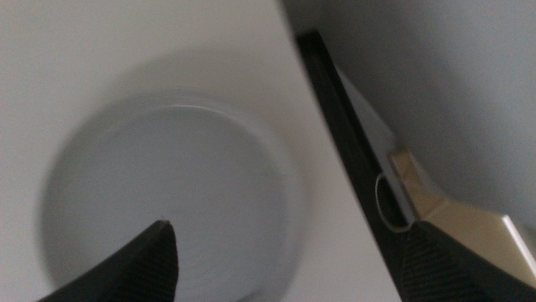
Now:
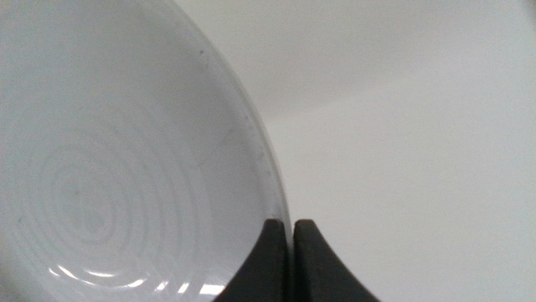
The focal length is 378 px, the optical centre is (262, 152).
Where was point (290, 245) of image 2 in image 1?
on the gripper
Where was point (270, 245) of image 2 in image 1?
on the gripper
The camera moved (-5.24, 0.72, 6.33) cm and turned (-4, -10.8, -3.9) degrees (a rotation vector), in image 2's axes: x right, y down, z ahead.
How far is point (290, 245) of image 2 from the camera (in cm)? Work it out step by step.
In image 1: it moves with the camera, so can't triangulate
Depth by eye ≈ 11.6 cm
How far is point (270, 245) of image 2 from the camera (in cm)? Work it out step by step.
In image 1: it moves with the camera, so can't triangulate
Depth by eye ≈ 9.8 cm
